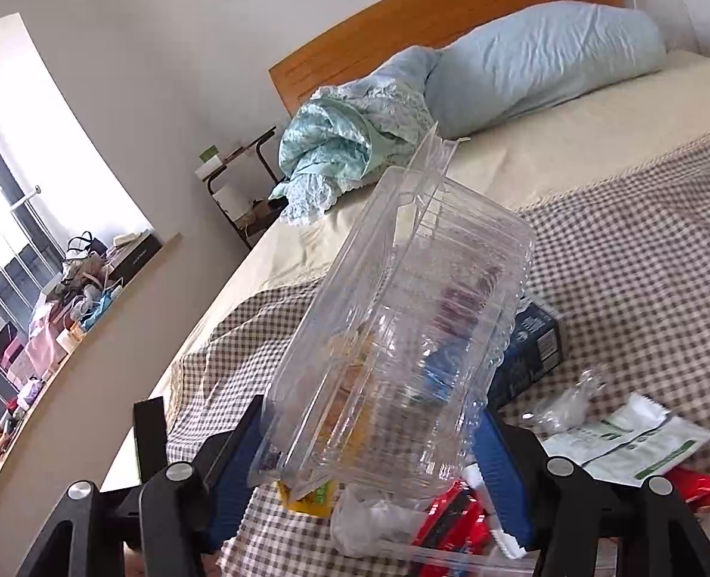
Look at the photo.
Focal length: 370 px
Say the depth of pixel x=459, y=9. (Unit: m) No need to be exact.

Pixel x=459, y=9 sits about 1.22 metres away.

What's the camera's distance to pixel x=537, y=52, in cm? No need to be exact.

It's roughly 79 centimetres from the lens.

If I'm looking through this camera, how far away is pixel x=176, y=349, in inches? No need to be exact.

58 inches.

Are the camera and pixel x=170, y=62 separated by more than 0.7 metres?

Yes

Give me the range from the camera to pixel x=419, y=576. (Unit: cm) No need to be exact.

Maybe 20 centimetres.

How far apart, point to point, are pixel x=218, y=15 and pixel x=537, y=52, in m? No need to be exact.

Around 1.68 metres.

